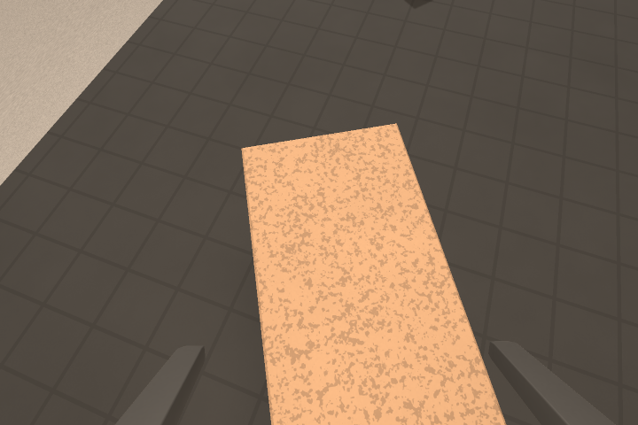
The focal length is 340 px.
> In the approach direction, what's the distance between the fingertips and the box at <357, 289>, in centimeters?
2 cm
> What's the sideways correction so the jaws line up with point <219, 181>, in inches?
Left 3 in
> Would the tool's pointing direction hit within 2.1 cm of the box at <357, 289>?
Yep
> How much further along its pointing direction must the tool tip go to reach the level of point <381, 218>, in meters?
0.04 m
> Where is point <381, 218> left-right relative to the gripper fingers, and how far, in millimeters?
Right 15 mm
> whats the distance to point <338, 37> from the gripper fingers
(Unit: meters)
0.27 m
